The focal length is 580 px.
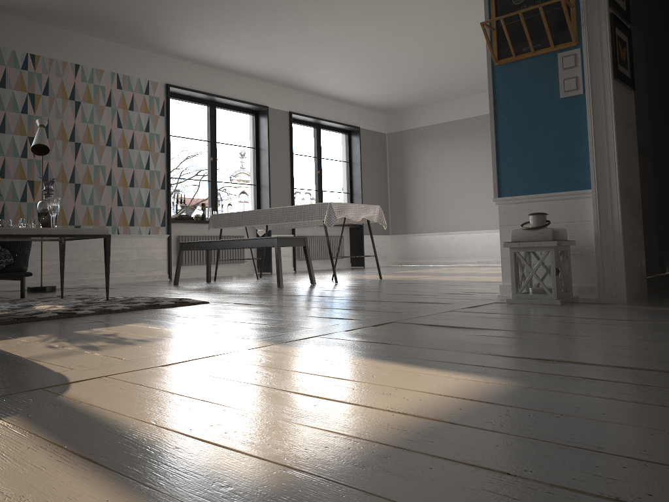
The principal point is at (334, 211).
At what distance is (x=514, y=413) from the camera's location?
105cm

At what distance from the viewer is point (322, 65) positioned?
8.34m

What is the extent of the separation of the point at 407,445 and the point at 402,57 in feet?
25.3

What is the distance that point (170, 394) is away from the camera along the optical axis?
127 centimetres

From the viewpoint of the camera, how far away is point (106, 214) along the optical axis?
7.02m

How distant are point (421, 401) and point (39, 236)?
3.16 metres

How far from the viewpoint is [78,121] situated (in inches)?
269

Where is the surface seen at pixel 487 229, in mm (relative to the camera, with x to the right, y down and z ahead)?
(2655, 317, 10016)

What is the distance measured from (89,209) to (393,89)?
5237 mm

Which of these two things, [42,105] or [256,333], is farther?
[42,105]

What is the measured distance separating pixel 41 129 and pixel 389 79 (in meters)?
5.29

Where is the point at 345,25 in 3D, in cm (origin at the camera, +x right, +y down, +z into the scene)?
(14, -222, 690)

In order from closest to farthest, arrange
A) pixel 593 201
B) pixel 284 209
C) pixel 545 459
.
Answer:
pixel 545 459, pixel 593 201, pixel 284 209

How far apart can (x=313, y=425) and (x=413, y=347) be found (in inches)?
32.5

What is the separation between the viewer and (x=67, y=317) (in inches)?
119

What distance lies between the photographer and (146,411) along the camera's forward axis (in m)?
1.14

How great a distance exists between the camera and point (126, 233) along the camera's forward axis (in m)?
7.20

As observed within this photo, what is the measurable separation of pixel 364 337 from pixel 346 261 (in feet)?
28.8

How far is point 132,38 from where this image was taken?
7129 mm

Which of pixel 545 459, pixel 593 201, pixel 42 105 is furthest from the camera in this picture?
pixel 42 105

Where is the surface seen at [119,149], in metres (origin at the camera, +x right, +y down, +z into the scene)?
(-2.68, -0.77, 7.20)

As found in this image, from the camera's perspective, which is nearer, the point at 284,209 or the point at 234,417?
the point at 234,417

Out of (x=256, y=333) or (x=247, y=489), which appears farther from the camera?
(x=256, y=333)
